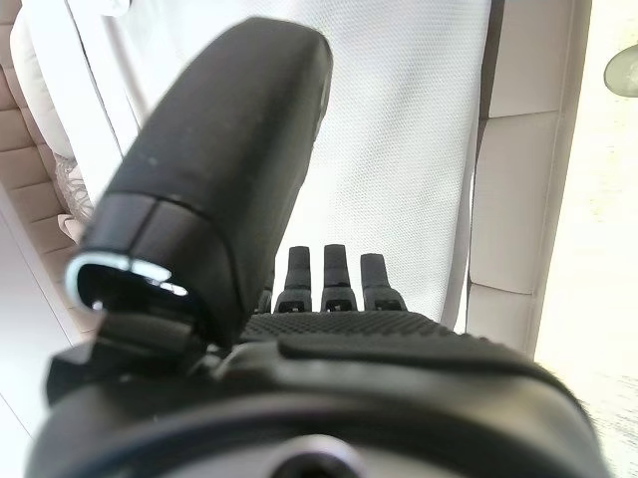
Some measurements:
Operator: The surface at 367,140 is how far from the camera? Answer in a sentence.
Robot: From where the picture was taken, the surface at 367,140 is about 35.0 centimetres away.
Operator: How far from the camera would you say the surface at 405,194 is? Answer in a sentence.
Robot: Looking through the camera, the surface at 405,194 is about 37.1 centimetres away.
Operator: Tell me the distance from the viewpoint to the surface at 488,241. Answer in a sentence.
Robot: The depth of the surface at 488,241 is 47.1 centimetres.
